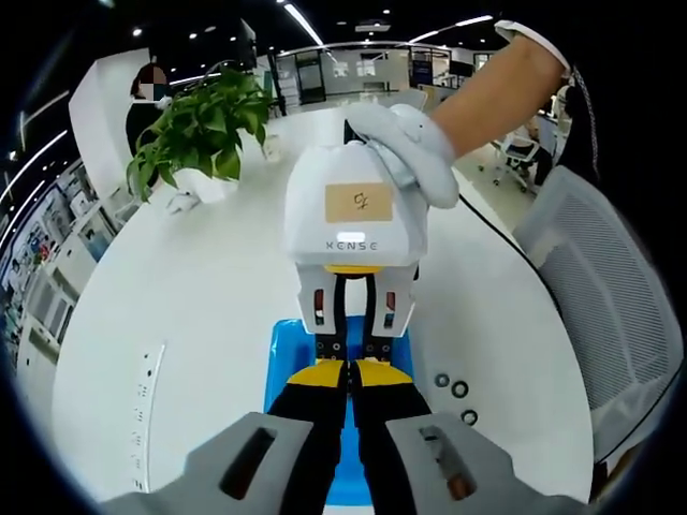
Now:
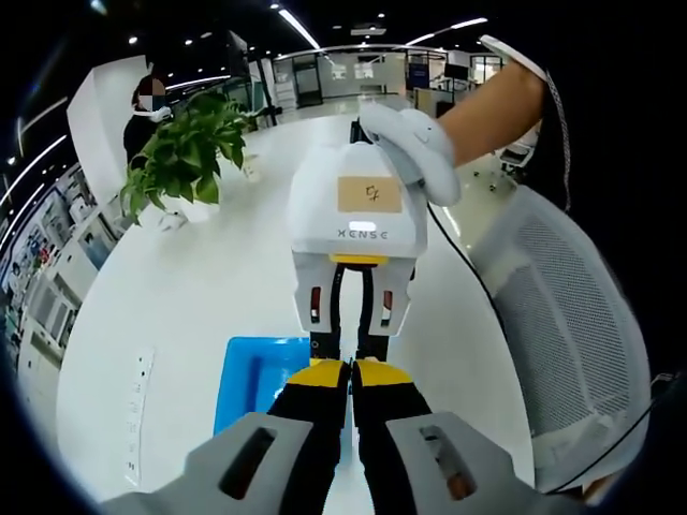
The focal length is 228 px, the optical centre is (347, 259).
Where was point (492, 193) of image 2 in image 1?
[497, 188]
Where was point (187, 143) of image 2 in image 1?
[209, 110]
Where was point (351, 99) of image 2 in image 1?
[353, 96]
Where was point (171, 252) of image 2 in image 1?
[181, 234]
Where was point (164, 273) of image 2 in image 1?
[174, 255]
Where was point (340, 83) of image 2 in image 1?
[343, 80]
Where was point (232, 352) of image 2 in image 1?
[279, 337]
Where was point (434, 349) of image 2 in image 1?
[498, 323]
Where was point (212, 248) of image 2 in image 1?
[231, 227]
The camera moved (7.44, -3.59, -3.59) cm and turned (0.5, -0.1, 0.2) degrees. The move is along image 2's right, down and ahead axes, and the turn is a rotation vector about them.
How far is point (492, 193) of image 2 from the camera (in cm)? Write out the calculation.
Match in image 1: (497, 188)
Lens distortion: too large to triangulate
Depth ≈ 185.9 cm
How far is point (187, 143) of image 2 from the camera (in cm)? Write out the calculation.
Match in image 1: (209, 110)
Lens distortion: too large to triangulate
Depth ≈ 34.3 cm
